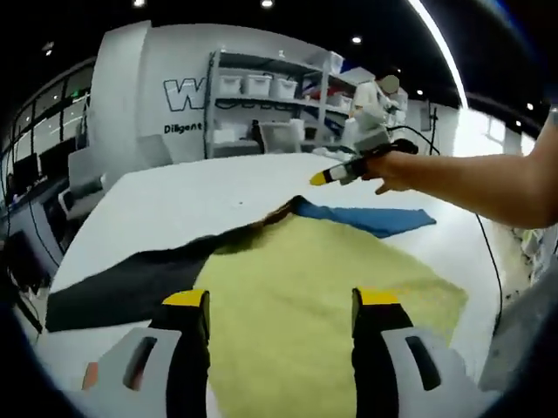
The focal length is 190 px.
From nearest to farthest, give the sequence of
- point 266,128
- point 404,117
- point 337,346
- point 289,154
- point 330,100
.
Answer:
point 337,346, point 289,154, point 266,128, point 330,100, point 404,117

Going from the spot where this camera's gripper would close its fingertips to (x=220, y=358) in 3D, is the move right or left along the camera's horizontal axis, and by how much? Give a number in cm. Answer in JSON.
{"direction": "left", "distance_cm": 5.8}

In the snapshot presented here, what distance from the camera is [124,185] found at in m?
0.538

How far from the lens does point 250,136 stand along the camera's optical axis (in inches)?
92.82

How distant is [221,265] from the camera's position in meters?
0.249

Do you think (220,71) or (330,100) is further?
(330,100)

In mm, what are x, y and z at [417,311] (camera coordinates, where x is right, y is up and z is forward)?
(177, -136, 168)

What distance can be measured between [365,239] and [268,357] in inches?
10.42

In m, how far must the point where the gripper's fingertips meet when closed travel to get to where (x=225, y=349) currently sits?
0.105

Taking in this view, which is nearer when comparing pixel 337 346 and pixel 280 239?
pixel 337 346

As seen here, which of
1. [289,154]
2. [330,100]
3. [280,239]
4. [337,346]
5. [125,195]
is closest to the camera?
[337,346]

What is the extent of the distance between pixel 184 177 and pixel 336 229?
57.0cm

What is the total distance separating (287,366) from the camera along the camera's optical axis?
0.128 m

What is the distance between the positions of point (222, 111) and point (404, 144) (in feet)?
8.320

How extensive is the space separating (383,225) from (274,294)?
30.0 cm

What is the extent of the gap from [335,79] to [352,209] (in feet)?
9.157

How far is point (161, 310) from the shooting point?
69 mm

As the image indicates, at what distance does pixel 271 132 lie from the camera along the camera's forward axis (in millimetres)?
1542

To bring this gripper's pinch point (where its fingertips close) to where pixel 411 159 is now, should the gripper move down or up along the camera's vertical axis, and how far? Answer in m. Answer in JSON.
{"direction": "up", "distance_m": 0.127}

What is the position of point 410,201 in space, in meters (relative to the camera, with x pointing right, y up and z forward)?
(0.443, 0.025, 0.538)

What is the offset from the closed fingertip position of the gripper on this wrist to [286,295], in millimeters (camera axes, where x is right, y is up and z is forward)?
(6, -57, 87)

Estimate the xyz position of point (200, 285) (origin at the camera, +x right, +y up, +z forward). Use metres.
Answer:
(-0.108, -0.099, 0.209)

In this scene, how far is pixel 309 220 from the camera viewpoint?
382mm

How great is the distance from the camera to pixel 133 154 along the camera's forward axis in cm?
156.9

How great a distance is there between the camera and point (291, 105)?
2.679 metres

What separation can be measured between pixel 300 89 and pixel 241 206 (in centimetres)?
299.0

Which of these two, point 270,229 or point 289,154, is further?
point 289,154
